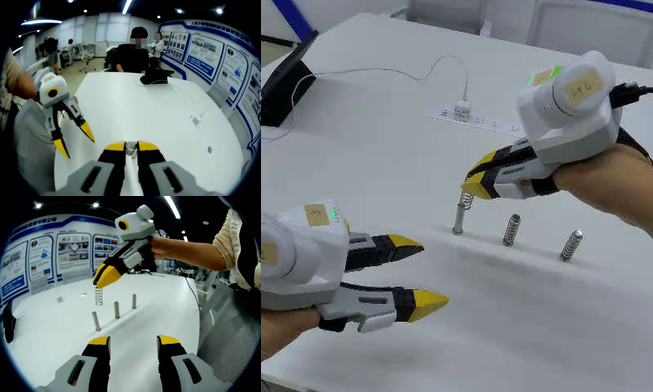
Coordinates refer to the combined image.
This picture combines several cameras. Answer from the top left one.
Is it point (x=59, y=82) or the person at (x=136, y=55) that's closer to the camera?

point (x=59, y=82)

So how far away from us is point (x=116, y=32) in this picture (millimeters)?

3178 mm

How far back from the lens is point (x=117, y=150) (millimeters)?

75 mm

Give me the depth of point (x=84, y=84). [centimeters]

44.8 cm

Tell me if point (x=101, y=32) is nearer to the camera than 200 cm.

no

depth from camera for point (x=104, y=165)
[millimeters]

49 mm

